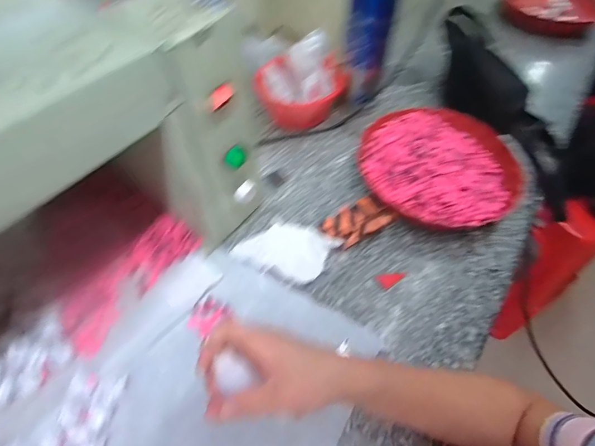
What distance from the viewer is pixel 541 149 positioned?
23.47 inches

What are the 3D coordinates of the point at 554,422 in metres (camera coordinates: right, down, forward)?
(0.214, 0.166, 0.289)

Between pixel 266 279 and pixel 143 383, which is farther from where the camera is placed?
pixel 266 279

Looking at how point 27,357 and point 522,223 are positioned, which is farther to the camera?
point 522,223

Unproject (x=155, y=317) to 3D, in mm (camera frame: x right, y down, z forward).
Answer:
(-172, 115, 429)

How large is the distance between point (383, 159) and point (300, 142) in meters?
0.151

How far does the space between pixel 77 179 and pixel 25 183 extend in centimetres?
3.1

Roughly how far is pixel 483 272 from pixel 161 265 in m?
0.437

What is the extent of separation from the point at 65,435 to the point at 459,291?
1.577ft

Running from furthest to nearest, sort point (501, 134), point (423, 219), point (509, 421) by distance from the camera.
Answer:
point (501, 134) → point (423, 219) → point (509, 421)

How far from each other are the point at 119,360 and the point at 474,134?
0.614 m

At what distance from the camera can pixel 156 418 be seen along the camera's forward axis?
0.376 meters

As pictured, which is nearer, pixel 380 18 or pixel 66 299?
pixel 66 299

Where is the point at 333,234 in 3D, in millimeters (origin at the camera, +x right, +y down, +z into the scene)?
(52, 16, 502)

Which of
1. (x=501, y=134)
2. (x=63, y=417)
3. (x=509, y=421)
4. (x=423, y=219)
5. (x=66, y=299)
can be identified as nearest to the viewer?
(x=509, y=421)

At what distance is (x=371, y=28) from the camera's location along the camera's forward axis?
1.810 feet

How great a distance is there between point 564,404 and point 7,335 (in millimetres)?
1490

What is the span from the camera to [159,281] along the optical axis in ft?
1.480

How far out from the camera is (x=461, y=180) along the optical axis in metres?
0.523

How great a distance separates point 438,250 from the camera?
50.3cm

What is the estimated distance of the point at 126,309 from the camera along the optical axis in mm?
427

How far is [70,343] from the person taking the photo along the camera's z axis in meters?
0.400

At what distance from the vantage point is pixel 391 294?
468mm
